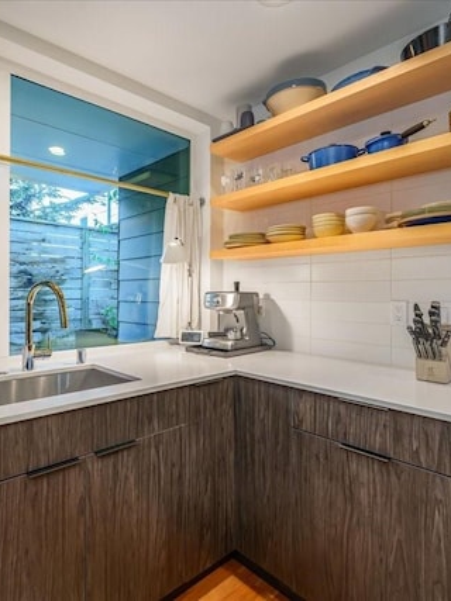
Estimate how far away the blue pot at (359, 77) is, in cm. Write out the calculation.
Edges: (331, 90), (387, 66)
True size ≈ 26.9 cm
Size in pixels = √((387 − 331)² + (90 − 66)²) = 61 px
Focal length ≈ 360 px
Distance = focal length × true size / size in pixels = 360 × 26.9 / 61 = 158.8 cm
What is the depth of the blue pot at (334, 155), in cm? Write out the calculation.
Edges: (302, 162), (357, 147)
True size ≈ 26.7 cm
Size in pixels = √((357 − 302)² + (162 − 147)²) = 57 px
Distance = focal length × true size / size in pixels = 360 × 26.7 / 57 = 168.6 cm
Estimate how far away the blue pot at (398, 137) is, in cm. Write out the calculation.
Edges: (361, 151), (434, 120)
True size ≈ 33.0 cm
Size in pixels = √((434 − 361)² + (151 − 120)²) = 79 px
Distance = focal length × true size / size in pixels = 360 × 33.0 / 79 = 150.4 cm
